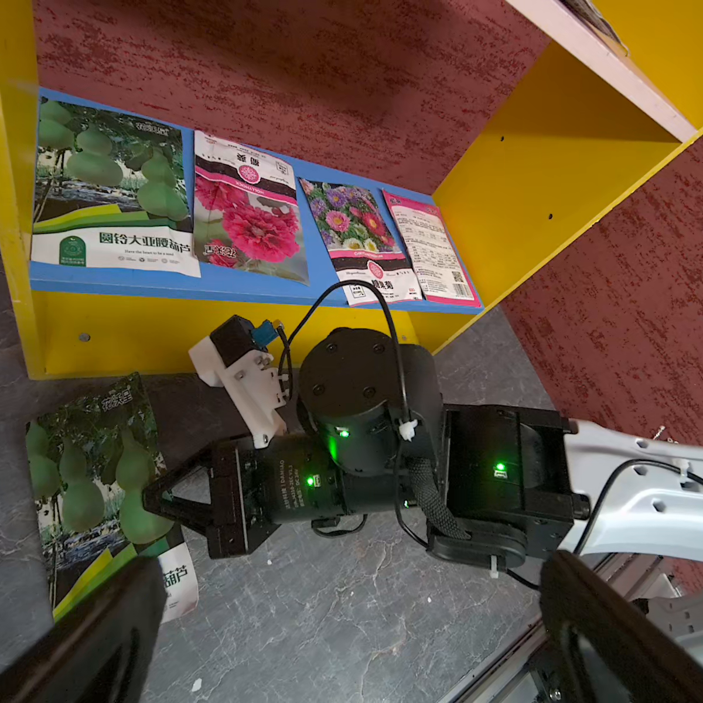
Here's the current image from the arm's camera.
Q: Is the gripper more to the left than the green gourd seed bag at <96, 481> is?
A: no
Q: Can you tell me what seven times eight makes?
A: It makes 56
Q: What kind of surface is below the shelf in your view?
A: A gray, stone-like floor
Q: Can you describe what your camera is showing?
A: A black and white robot arm reaches toward a seed packet on a gray floor, beside a shelf holding a row of other seed packets.
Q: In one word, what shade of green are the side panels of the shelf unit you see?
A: Yellow
